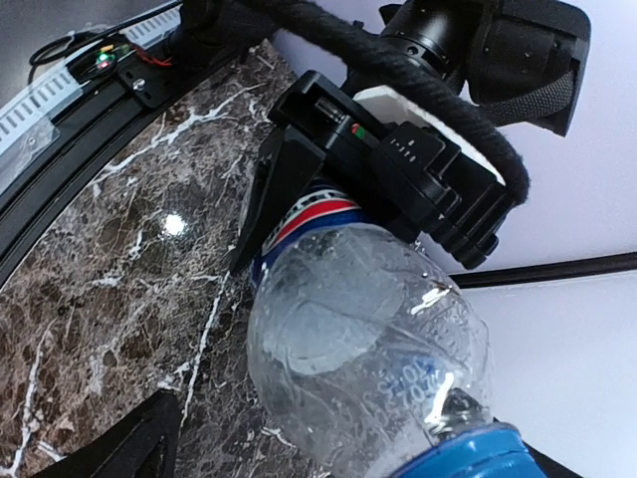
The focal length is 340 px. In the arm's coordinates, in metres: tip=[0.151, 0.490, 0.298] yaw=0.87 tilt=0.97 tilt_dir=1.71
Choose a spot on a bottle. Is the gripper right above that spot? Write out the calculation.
Bottle: at (368, 329)
Where the gripper would land: (114, 335)
Offset right in the image ~ -0.011 m (measured parallel to the ground, though from here the point appears right of the landing spot)
Offset up in the image ~ 0.027 m
Image right, in the arm's axes = (cos(yaw), sin(yaw)) = (cos(0.87), sin(0.87)) = (0.645, 0.764)
Image up, in the arm's axes = (-sin(yaw), cos(yaw)) = (-0.764, 0.645)
Move = offset right * image right + offset up * image up = -0.011 * (0.645, 0.764) + 0.027 * (-0.764, 0.645) = (-0.028, 0.009) m
Goal = tip + move = (0.151, 0.490) + (-0.028, 0.009) = (0.123, 0.499) m
Length of the move = sqrt((-0.028)**2 + 0.009**2) = 0.029 m
Lined up (within 0.02 m)? 0.029 >= 0.02, so no
